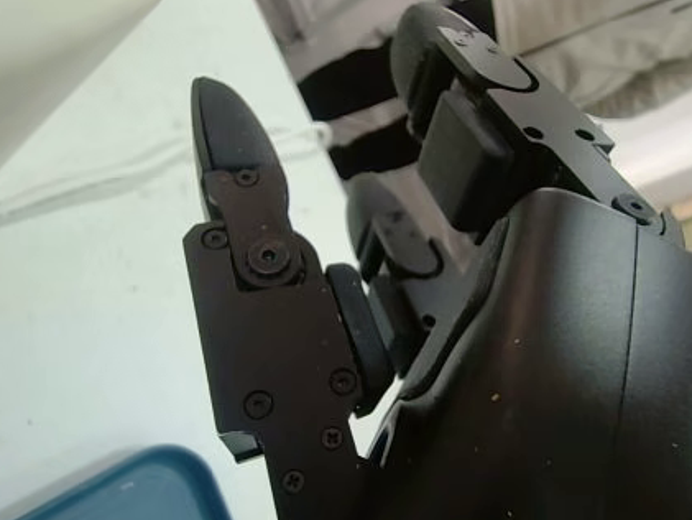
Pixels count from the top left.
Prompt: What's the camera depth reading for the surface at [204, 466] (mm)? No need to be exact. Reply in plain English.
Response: Along the camera's viewing axis, the surface at [204, 466] is 252 mm out.

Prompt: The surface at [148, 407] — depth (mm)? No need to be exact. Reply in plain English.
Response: Looking through the camera, the surface at [148, 407] is about 255 mm away.

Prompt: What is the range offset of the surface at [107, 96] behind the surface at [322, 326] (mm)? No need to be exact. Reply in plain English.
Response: How much farther the surface at [107, 96] is than the surface at [322, 326] from the camera: 238 mm.

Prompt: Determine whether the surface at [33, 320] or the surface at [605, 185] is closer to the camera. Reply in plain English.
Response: Of the surface at [33, 320] and the surface at [605, 185], the camera is closer to the surface at [605, 185].

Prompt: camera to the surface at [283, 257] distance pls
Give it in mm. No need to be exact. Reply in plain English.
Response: Relative to the camera, the surface at [283, 257] sits at a depth of 86 mm.

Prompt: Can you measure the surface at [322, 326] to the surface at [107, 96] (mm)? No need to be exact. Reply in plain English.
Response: The estimated distance from the surface at [107, 96] to the surface at [322, 326] is 297 mm.

